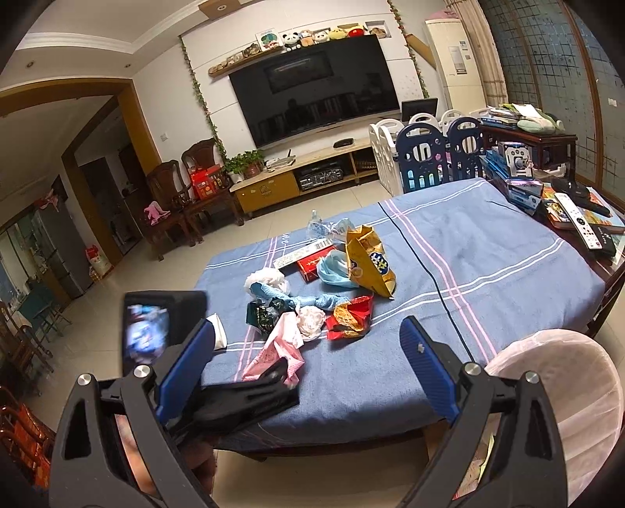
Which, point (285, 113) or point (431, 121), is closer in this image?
point (431, 121)

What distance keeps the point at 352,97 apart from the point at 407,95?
647 mm

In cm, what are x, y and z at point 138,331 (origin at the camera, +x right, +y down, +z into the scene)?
(-12.4, 5.6, 13.5)

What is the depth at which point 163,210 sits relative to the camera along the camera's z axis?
260.5 cm

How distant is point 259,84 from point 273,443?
277.0 cm

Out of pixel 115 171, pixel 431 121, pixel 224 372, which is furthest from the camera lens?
pixel 115 171

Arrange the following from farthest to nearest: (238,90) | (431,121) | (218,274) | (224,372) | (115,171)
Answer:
(115,171) > (238,90) > (431,121) > (218,274) > (224,372)

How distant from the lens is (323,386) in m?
0.270

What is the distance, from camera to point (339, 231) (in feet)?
1.618

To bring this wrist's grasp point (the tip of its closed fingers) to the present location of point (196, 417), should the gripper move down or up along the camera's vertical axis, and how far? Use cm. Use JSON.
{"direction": "down", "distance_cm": 5.9}

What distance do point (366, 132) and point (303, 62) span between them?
1035 millimetres

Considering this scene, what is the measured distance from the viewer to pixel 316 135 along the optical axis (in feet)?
7.774

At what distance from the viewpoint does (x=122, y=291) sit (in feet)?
7.027

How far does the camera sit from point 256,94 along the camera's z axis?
2102 mm

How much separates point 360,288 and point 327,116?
2.384 meters

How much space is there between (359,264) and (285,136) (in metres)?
2.408

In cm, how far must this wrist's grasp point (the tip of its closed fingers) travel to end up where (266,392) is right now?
7.8

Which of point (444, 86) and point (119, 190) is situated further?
point (119, 190)

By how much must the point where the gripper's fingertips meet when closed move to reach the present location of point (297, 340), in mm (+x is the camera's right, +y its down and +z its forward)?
(-16, 73, 164)

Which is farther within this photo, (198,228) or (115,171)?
(115,171)

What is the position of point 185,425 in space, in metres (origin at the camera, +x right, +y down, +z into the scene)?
(-0.070, 0.097, 0.096)

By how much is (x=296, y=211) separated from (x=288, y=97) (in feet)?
4.137

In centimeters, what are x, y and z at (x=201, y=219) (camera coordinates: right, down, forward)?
(-131.0, -41.5, 268.1)

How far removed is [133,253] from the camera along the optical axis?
3319 millimetres

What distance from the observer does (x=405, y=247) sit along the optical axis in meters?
0.458

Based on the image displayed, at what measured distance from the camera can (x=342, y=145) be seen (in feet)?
7.356

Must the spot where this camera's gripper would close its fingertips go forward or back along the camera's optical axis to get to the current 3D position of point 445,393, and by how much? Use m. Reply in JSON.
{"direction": "back", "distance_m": 0.063}
